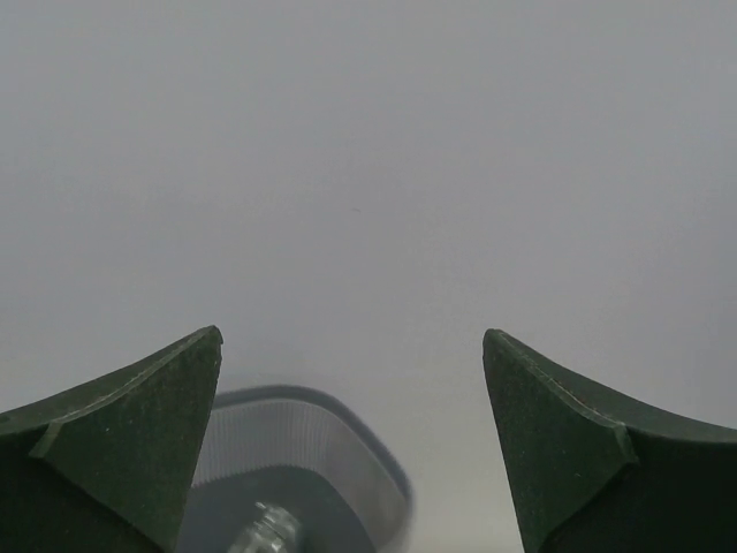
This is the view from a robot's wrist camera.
**Which is nearer to the camera, would you say: the point at column 169, row 103 or the point at column 686, row 190?**
the point at column 169, row 103

**Which is nearer to the camera, would you say: the point at column 305, row 322 or the point at column 165, row 105?**
the point at column 165, row 105

**Which is nearer to the camera, would you say: the point at column 565, row 474 or the point at column 437, row 108?**
the point at column 565, row 474

**The point at column 437, row 108 and the point at column 305, row 322: distance?**
25.5cm

**How far does the camera sit from the point at column 156, row 38?**
39.0cm

